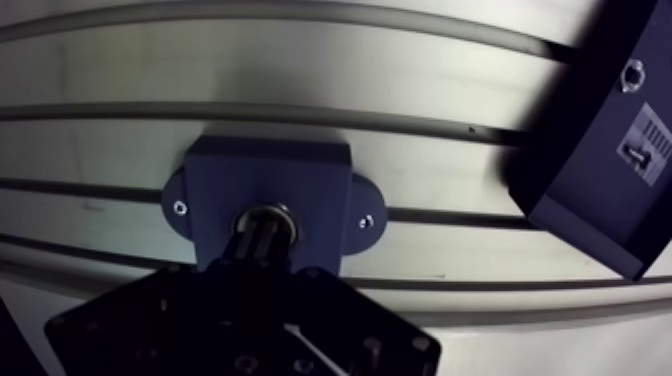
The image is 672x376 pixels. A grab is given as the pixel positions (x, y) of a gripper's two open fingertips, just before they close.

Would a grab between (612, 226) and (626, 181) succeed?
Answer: No

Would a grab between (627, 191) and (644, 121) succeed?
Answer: Yes

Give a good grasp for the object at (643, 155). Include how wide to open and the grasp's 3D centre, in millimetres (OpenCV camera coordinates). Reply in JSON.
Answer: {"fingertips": [[629, 181], [640, 132]], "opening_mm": 31, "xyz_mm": [180, -24, 174]}

